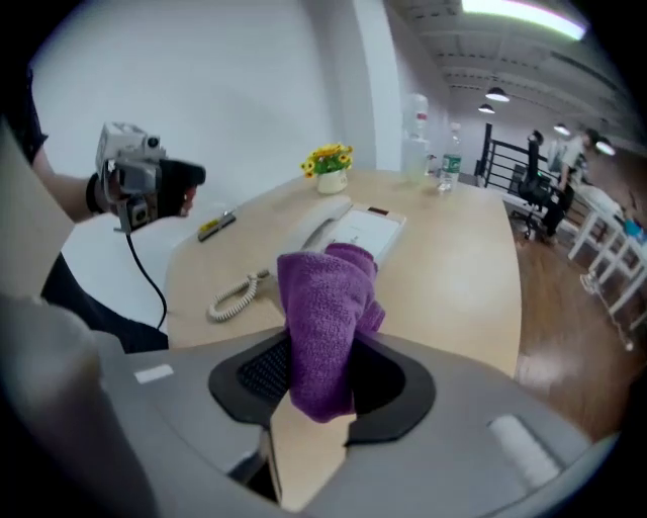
For this image, determine the depth of pixel (x=245, y=189). A rough figure will do. Spell it out.
Answer:
Seven hundred eleven millimetres.
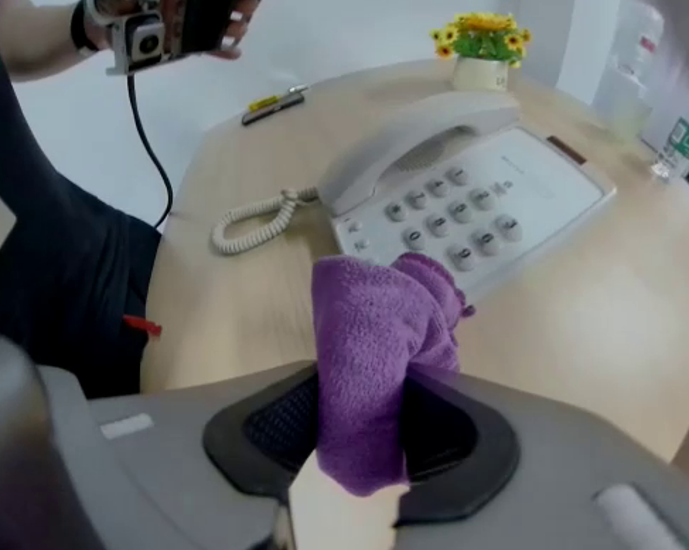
For this image, determine the depth of pixel (x=539, y=327). A rough figure will do. Spell it out.
Answer:
One hundred seventeen millimetres.
